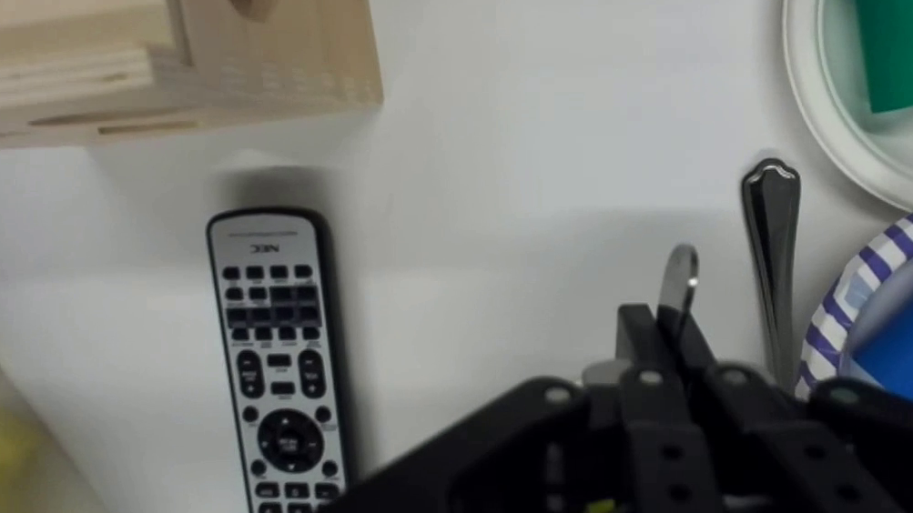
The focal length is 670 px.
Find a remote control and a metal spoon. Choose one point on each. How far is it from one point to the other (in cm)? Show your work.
Remote control: at (272, 263), depth ≈ 26.5 cm
Metal spoon: at (774, 179), depth ≈ 26.0 cm
Difference in the image plane ≈ 20.0 cm
Depth difference = 26.5 - 26.0 = 0.5 cm
Distance = √(difference in the image plane² + depth difference²) = √(20.0² + 0.5²) = 20.0 cm
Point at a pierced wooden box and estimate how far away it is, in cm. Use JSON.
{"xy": [114, 43], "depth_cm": 14.5}
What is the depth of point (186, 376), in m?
0.310
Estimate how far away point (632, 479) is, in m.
0.092
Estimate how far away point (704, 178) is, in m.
0.264
